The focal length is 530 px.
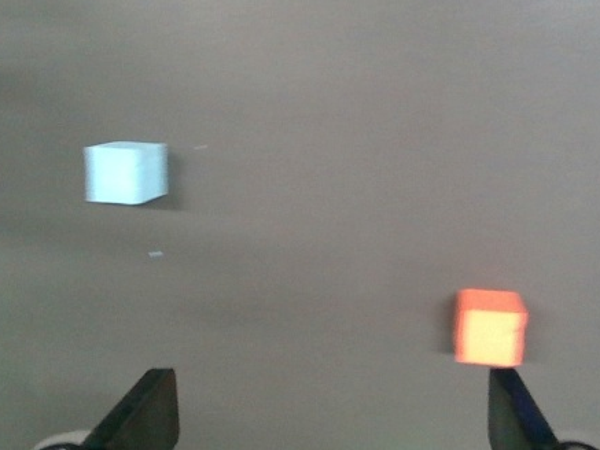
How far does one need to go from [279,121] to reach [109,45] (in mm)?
220

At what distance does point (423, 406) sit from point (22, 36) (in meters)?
0.666

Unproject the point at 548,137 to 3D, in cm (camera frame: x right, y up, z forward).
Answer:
(27.4, 9.6, 55.7)

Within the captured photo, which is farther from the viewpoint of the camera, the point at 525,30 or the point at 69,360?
the point at 69,360

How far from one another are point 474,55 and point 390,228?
216mm

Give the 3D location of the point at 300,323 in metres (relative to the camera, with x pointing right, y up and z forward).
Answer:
(0.001, -0.122, 0.674)

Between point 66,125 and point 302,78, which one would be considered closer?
point 302,78

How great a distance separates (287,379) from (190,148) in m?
0.315

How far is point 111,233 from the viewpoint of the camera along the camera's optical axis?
69.8 cm

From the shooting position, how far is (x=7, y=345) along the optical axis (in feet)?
2.527

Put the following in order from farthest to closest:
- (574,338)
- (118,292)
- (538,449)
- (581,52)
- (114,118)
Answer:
(118,292), (114,118), (574,338), (581,52), (538,449)

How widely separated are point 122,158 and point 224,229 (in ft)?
0.469

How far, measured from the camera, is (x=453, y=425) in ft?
2.184

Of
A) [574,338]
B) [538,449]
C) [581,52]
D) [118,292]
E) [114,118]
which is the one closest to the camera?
[538,449]

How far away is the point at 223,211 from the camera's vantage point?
0.660 metres

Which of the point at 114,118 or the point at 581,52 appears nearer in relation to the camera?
the point at 581,52

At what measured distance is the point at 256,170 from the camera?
0.638 m

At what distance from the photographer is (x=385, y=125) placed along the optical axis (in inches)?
23.31

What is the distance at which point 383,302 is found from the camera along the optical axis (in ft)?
2.113

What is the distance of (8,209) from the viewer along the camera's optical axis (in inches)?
28.33

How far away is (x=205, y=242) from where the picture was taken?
0.674 metres

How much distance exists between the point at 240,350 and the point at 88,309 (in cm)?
20.9

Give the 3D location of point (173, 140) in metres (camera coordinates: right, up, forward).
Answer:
(-0.149, 0.102, 0.651)
